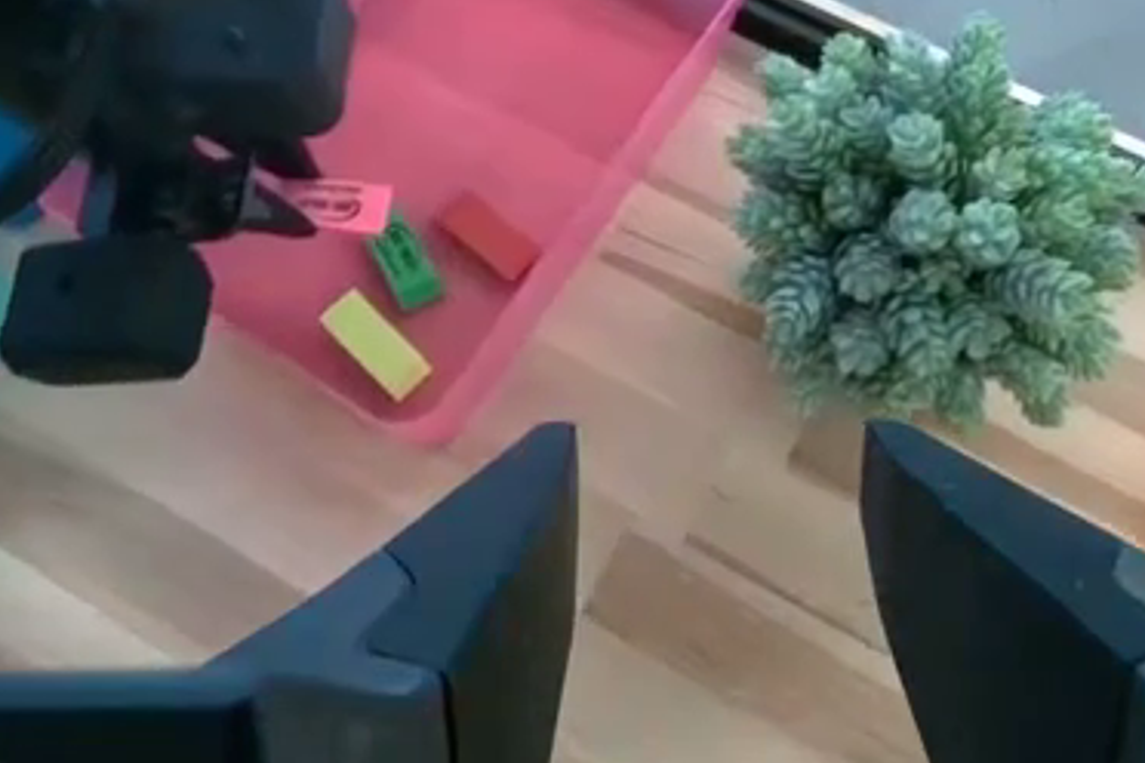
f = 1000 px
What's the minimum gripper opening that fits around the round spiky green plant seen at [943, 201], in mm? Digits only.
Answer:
134
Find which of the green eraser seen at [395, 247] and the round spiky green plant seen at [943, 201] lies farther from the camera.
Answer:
green eraser
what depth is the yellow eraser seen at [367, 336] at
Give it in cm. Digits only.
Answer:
41.7
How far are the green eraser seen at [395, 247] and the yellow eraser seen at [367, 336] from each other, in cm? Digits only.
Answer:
4.2
